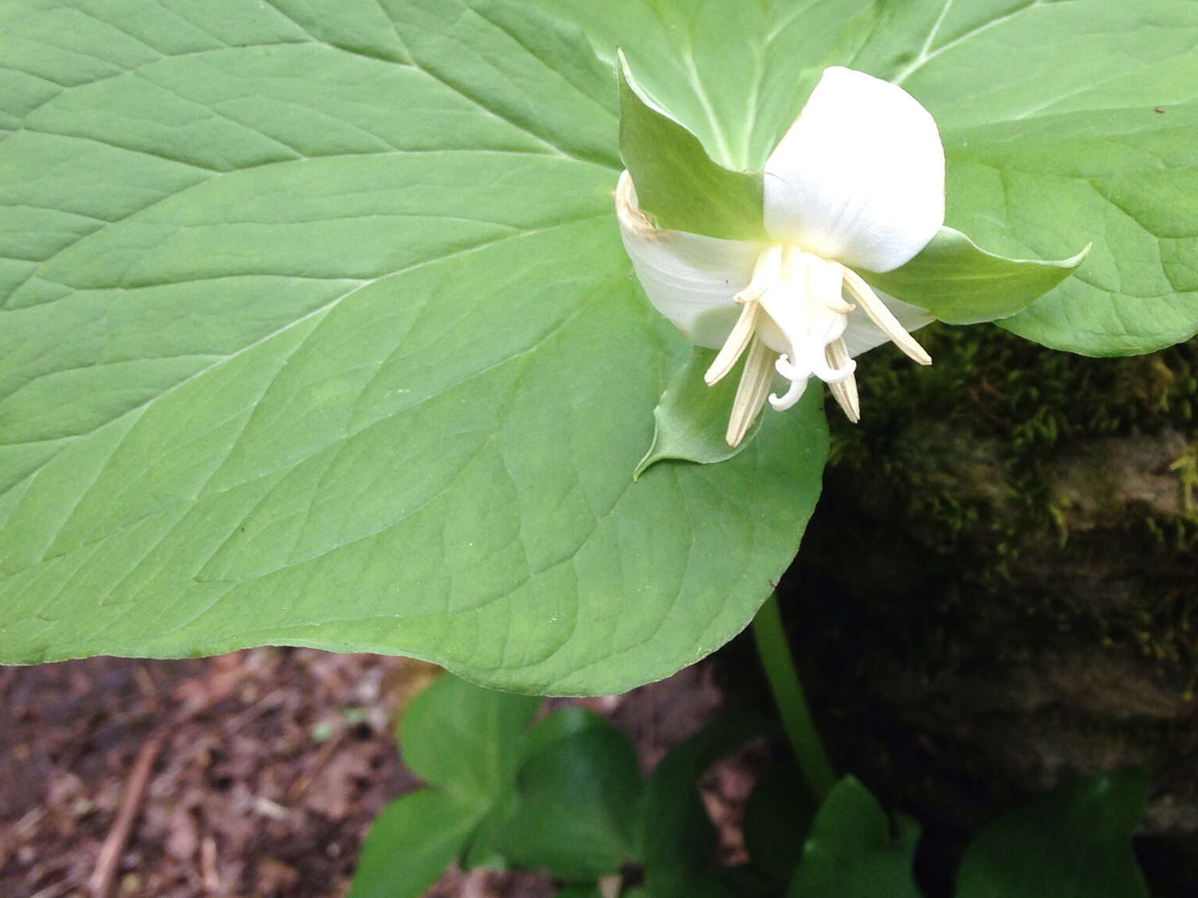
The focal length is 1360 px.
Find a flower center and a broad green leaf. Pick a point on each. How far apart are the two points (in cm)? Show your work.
Flower center: pixel (799, 333), depth: about 13.5 cm
Broad green leaf: pixel (724, 40), depth: about 21.6 cm
Offset across the image: about 4.5 cm
Depth offset = 21.6 - 13.5 = 8.1 cm
Distance = sqrt(offset across the image^2 + depth offset^2) = sqrt(4.5^2 + 8.1^2) = 9.3 cm
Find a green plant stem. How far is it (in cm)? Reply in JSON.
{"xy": [791, 698], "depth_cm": 22.2}
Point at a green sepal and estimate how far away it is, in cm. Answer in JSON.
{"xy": [971, 280], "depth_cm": 13.8}
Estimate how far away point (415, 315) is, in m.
0.170
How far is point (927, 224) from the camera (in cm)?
13.4
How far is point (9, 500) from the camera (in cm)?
16.5
